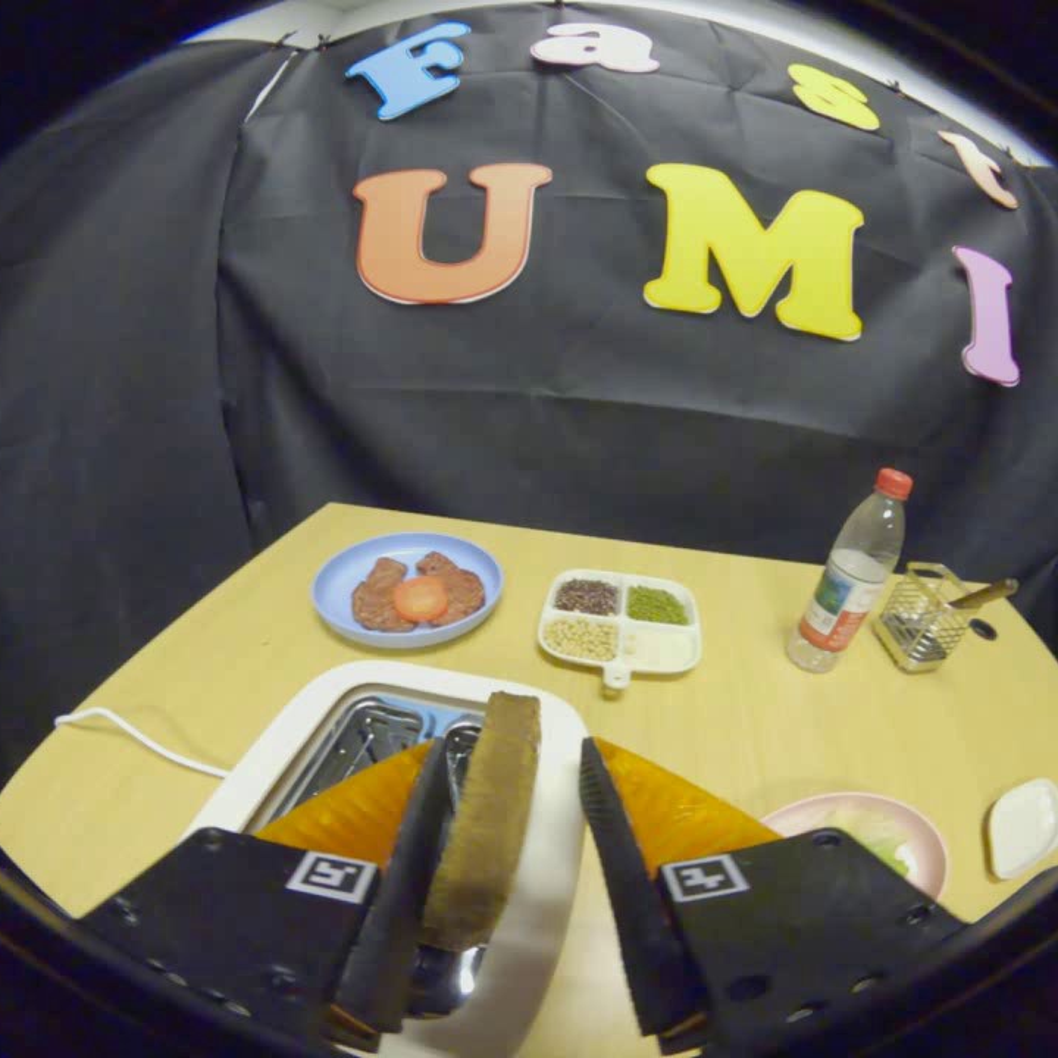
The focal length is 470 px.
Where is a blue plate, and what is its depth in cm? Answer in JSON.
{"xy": [404, 545], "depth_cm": 55.4}
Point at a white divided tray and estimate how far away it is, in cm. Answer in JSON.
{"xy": [659, 648], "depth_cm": 41.5}
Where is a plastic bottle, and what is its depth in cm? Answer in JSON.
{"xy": [867, 545], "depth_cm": 33.6}
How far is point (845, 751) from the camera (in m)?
0.292
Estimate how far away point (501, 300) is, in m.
0.624
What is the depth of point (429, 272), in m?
0.609
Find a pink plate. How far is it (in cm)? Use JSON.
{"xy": [789, 820], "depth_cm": 21.7}
